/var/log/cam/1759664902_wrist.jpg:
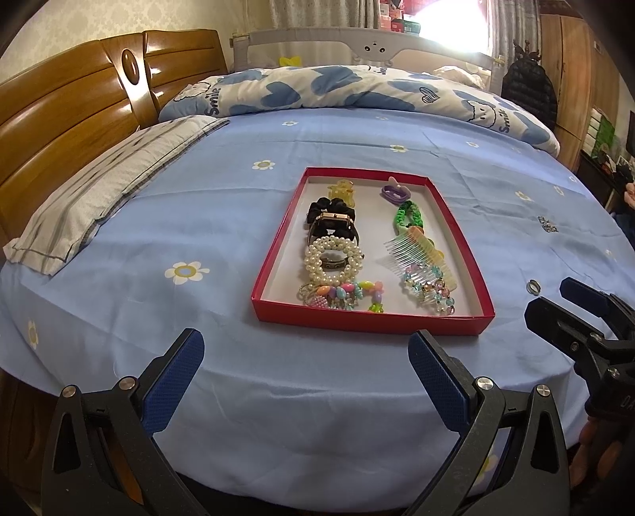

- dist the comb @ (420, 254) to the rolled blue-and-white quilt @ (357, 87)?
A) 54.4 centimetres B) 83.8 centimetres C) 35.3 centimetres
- B
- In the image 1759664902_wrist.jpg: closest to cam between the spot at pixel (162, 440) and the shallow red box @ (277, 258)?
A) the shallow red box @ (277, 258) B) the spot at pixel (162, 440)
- B
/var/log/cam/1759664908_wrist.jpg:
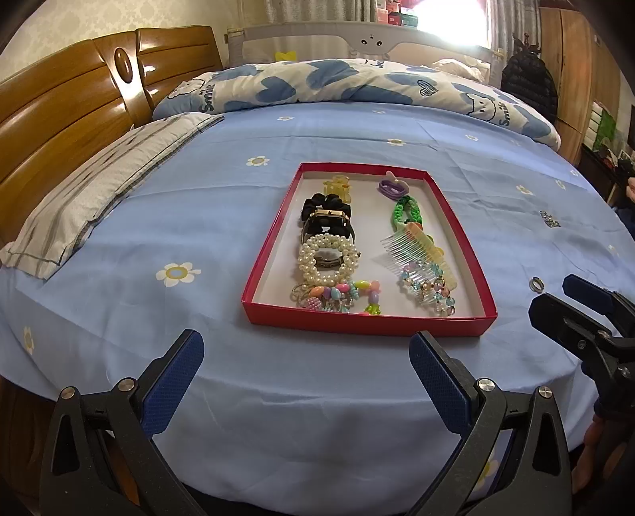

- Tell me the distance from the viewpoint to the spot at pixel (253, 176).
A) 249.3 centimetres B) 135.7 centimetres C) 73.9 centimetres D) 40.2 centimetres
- D
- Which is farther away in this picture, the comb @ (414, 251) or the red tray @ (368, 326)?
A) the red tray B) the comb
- B
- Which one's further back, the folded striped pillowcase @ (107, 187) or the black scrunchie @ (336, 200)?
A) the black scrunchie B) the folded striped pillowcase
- B
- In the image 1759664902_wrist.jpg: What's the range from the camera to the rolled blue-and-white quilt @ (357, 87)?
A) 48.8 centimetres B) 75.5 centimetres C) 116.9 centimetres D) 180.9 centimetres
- B
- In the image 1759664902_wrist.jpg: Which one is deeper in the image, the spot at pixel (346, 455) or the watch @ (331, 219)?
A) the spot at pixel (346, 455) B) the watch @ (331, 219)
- B
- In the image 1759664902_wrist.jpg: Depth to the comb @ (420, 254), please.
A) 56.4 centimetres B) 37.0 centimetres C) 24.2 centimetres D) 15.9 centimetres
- C
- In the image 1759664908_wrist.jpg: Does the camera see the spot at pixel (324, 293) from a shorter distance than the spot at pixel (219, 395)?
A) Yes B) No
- B
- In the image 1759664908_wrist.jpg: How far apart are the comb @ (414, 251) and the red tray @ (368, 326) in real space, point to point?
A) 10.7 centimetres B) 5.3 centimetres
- A
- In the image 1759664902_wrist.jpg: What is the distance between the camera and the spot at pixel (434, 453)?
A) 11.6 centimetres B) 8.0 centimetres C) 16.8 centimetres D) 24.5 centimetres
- A
